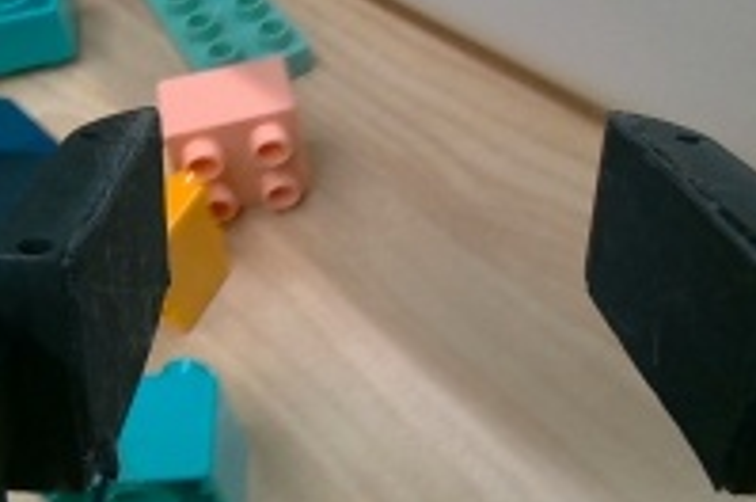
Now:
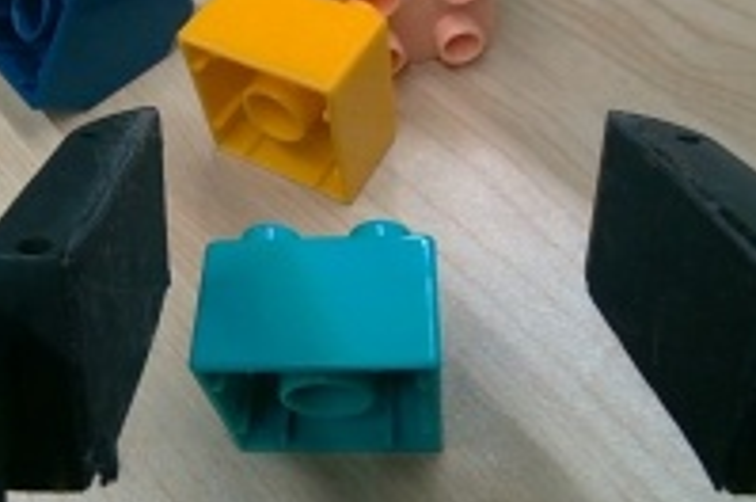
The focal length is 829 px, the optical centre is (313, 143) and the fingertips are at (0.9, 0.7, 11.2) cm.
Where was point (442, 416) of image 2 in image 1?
out of view
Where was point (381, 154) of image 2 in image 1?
[216, 288]
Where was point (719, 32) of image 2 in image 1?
[492, 174]
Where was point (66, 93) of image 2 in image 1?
out of view
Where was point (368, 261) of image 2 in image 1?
[170, 396]
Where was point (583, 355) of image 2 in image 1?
[360, 456]
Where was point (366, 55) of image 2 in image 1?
[193, 207]
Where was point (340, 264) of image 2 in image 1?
[152, 396]
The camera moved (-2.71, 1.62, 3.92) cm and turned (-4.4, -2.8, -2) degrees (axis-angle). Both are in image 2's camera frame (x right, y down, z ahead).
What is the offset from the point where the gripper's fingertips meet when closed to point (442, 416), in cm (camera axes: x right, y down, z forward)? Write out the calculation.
Match in image 1: out of view, so can't triangulate
Depth ≈ 11.5 cm
Right of the camera = (x - centre x) * depth / focal length = (442 - 313) * 11.5 / 829 = 1.8 cm
Down from the camera = (y - centre y) * depth / focal length = (416 - 143) * 11.5 / 829 = 3.8 cm
From the fingertips = (right, down, depth) - fingertips = (1.8, 3.8, 11.5) - (0.9, 0.7, 11.2) = (0.9, 3.1, 0.3) cm
Between the fingers? no
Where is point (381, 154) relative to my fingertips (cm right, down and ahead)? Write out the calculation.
Match in image 1: (216, 288)
Lens distortion: small
Without the rotation = (216, 288) rotated by (4.4, 2.8, 2) degrees = (254, 220)
Shift in x = 254 - 381 = -127 px
Pixels from centre = 254 - 313 = -59 px
Depth = (focal length * move right - pixels from centre * move ahead) / shift = (829 * (-2.71) - (-59) * 3.92) / (-127) = (-2246.59 - (-231.28)) / (-127) = -2015.31 / (-127) = 15.9 cm
Right of the camera = (x - centre x) * depth / focal length = (381 - 313) * 15.9 / 829 = 1.3 cm
Down from the camera = (y - centre y) * depth / focal length = (154 - 143) * 15.9 / 829 = 0.2 cm
From the fingertips = (right, down, depth) - fingertips = (1.3, 0.2, 15.9) - (0.9, 0.7, 11.2) = (0.4, -0.5, 4.7) cm
Between the fingers? no
